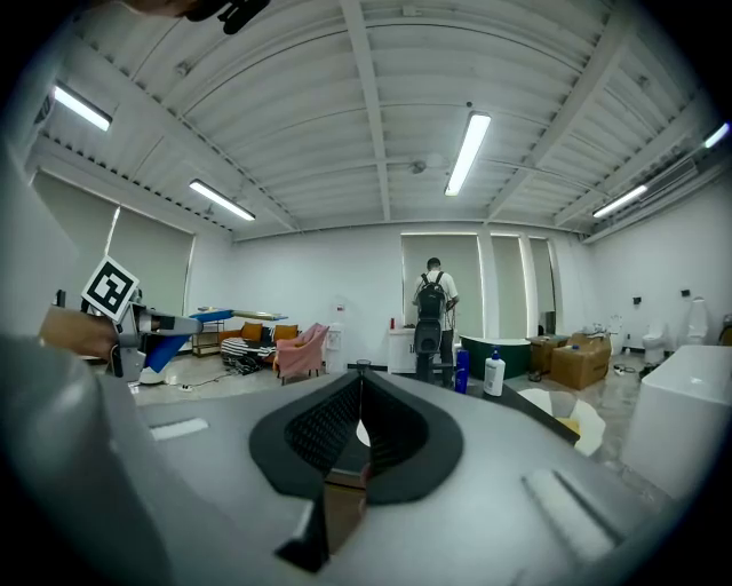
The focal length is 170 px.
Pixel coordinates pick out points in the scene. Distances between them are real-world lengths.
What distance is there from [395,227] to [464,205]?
135.0 cm

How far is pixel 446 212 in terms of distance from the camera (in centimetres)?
280.7

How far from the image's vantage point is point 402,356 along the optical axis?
94.03 inches

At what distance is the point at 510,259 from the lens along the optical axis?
2.822 metres

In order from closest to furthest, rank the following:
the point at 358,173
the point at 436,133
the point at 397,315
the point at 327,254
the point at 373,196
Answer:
the point at 436,133 < the point at 358,173 < the point at 373,196 < the point at 397,315 < the point at 327,254

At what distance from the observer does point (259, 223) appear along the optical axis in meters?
3.366

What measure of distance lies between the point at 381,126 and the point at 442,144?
770 millimetres

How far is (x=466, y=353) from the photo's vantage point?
0.632m

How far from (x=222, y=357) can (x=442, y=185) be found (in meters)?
4.797

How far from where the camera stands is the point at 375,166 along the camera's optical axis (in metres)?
1.936

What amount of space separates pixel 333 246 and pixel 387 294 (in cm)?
140.7

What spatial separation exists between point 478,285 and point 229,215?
16.729 ft

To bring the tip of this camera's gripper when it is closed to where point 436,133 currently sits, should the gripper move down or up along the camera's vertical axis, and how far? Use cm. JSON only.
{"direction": "up", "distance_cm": 164.8}

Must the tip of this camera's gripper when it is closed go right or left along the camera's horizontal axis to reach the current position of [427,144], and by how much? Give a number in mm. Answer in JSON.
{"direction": "right", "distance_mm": 730}

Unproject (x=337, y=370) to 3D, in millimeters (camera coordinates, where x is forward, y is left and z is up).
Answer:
(2632, 388, -1347)

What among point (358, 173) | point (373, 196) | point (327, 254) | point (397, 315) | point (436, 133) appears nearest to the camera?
point (436, 133)

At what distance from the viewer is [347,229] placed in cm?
334.9

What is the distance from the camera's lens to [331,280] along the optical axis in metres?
3.239

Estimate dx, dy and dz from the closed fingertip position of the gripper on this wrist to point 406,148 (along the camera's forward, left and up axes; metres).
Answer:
(1.504, -0.510, 1.617)

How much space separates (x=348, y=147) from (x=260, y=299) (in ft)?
10.771

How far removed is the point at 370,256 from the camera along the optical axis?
10.478ft

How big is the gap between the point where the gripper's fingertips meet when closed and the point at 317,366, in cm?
238.0

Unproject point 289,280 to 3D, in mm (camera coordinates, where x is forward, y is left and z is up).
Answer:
(3377, 1467, 126)

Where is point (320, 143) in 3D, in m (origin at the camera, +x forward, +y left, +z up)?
(1.563, 0.453, 1.584)

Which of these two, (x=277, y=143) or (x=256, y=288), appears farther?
(x=256, y=288)

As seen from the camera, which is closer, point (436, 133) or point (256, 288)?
point (436, 133)

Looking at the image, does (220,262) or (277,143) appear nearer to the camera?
(277,143)
